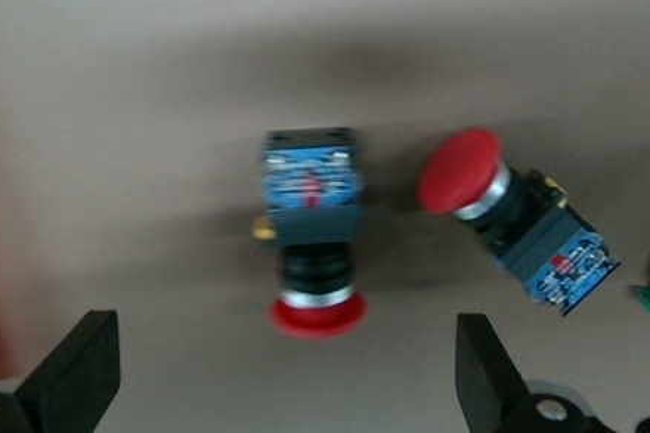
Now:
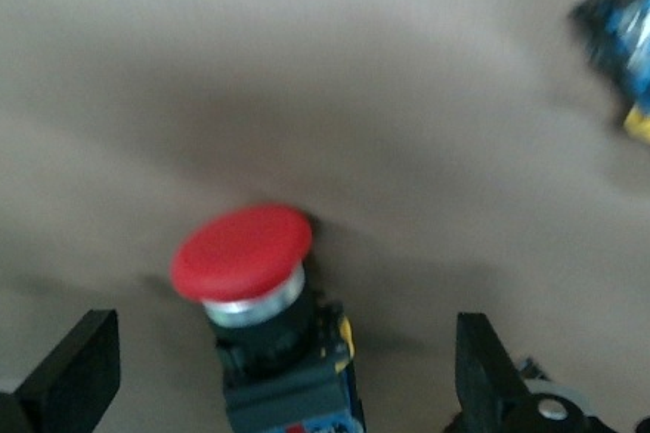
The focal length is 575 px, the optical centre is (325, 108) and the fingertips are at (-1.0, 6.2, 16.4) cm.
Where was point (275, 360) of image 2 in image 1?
[520, 221]
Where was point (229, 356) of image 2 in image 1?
[491, 234]
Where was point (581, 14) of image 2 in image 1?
out of view
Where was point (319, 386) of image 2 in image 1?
[556, 222]
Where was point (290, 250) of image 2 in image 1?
[489, 154]
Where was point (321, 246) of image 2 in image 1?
[507, 140]
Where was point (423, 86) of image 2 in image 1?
[506, 2]
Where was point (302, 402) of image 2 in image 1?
[551, 239]
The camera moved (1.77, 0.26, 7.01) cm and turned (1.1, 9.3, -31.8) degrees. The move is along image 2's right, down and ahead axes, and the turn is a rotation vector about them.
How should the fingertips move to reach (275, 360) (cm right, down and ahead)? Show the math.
Match in image 1: (520, 221)
Lens distortion: small
With the camera's turn undone = (520, 221) rotated by (-1.1, -9.3, 31.8) degrees = (338, 287)
Disparity in y = 287 - 360 = -73 px
Pixels from centre = 287 - 108 = 179 px
Depth = (focal length * move down - pixels from centre * move ahead) / disparity = (575 * 0.26 - 179 * 7.01) / (-73) = (149.5 - 1254.79) / (-73) = -1105.29 / (-73) = 15.1 cm
Right of the camera = (x - centre x) * depth / focal length = (275 - 325) * 15.1 / 575 = -1.3 cm
Down from the camera = (y - centre y) * depth / focal length = (360 - 108) * 15.1 / 575 = 6.6 cm
From the fingertips = (right, down, depth) - fingertips = (-1.3, 6.6, 15.1) - (-1.0, 6.2, 16.4) = (-0.3, 0.4, -1.3) cm
Would closing now pinch that exact spot? yes
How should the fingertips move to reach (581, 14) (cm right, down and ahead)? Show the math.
Match in image 1: out of view, so can't triangulate
Depth: about 15.4 cm
Right of the camera = (x - centre x) * depth / focal length = (581 - 325) * 15.4 / 575 = 6.9 cm
Down from the camera = (y - centre y) * depth / focal length = (14 - 108) * 15.4 / 575 = -2.5 cm
From the fingertips = (right, down, depth) - fingertips = (6.9, -2.5, 15.4) - (-1.0, 6.2, 16.4) = (7.9, -8.7, -1.0) cm
Would closing now pinch that exact spot? no
